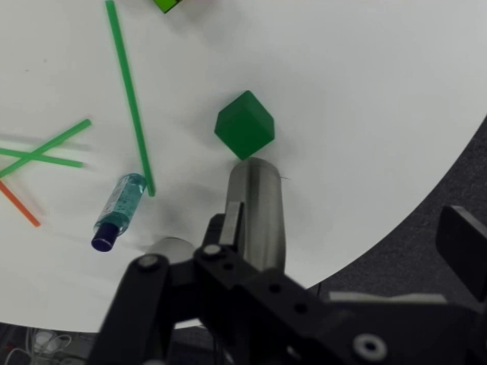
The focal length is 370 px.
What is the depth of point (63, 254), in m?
0.61
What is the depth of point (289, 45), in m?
0.42
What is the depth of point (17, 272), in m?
0.64
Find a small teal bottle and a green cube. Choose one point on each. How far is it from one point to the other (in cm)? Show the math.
Small teal bottle: at (115, 218), depth ≈ 46.1 cm
Green cube: at (245, 120), depth ≈ 42.3 cm
Difference in the image plane ≈ 19.8 cm
Depth difference = 46.1 − 42.3 = 3.8 cm
Total distance = √(difference in the image plane² + depth difference²) = √(19.8² + 3.8²) = 20.2 cm
